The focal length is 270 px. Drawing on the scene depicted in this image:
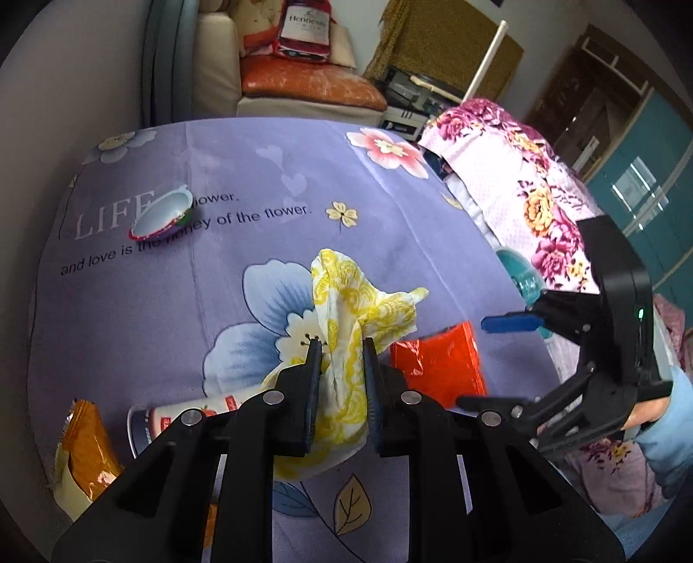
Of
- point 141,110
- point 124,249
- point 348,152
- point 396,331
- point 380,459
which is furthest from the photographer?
point 141,110

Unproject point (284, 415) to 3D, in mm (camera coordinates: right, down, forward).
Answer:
(-16, 41, 73)

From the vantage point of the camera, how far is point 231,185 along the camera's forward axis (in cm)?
26.7

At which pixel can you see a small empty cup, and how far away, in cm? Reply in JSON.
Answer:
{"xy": [165, 214], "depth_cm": 20.2}

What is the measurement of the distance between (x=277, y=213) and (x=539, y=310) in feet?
0.894

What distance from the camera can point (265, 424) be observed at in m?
0.065

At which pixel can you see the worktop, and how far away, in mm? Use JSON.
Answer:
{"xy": [243, 164], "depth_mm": 292}

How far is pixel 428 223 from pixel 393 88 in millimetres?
1647

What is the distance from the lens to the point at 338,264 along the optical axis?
0.119 meters

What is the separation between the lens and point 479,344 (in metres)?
0.261

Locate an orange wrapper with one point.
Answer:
[87, 451]

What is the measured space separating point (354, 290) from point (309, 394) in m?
0.055

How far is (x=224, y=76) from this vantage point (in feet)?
2.095

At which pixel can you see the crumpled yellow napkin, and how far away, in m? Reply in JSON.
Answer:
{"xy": [360, 303], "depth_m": 0.123}

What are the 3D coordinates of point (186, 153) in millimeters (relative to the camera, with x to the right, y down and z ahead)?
(-200, -169, 277)

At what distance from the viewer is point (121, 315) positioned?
0.532 feet

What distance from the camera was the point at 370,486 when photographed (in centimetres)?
15.5

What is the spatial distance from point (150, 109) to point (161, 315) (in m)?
0.916

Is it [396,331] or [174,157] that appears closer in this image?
[396,331]

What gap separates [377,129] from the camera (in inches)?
18.97

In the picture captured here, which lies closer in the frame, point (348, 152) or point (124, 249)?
point (124, 249)
